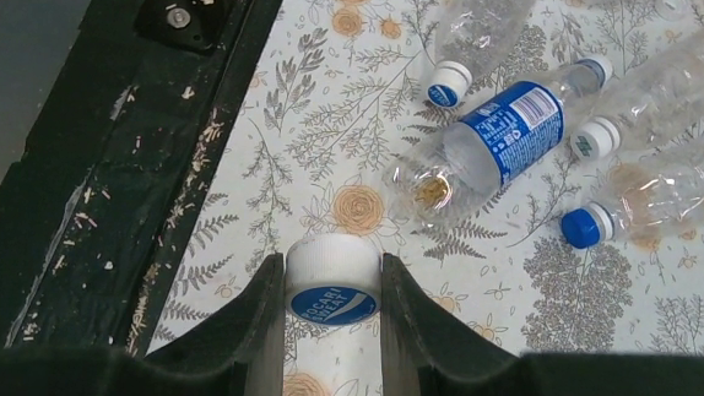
Operator: If you number the objects in this photo along a horizontal line so that the blue cap at (578, 224) gets a smaller number than the white cap at (332, 270), do you start counting from the right or left?
Robot: right
Operator: With pixel x growing to the right, is the x of the blue cap at (578, 224) minus the x of the white cap at (332, 270) negative or positive?
Robot: positive
